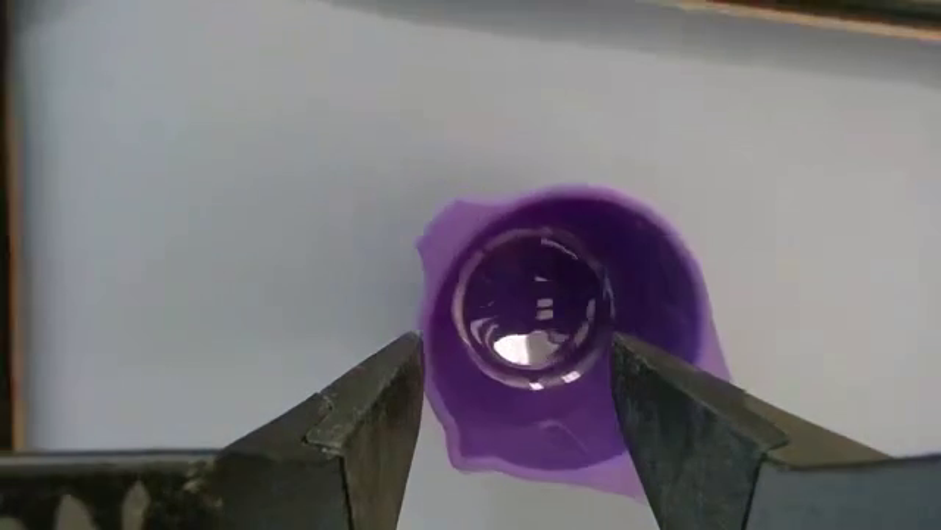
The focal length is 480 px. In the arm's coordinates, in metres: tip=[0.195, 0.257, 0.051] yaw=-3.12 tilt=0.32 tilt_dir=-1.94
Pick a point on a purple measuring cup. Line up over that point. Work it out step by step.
Purple measuring cup: pixel (566, 315)
Spot straight below the gripper: (489, 322)
Error right in the picture ~ 0.026 m
Error up in the picture ~ 0.000 m
Picture right, in the arm's axes = (cos(yaw), sin(yaw)) = (cos(-3.12), sin(-3.12)) = (-1.000, -0.022)
Picture up, in the arm's axes = (-sin(yaw), cos(yaw)) = (0.022, -1.000)
Move = error right * picture right + error up * picture up = 0.026 * (-1.000, -0.022) + 0.000 * (0.022, -1.000) = (-0.026, -0.001) m
Goal = tip + move = (0.195, 0.257) + (-0.026, -0.001) = (0.169, 0.256) m
Distance to move = sqrt((-0.026)**2 + (-0.001)**2) = 0.026 m
Lined up before the move (within 0.02 m)? 0.026 >= 0.02, so no
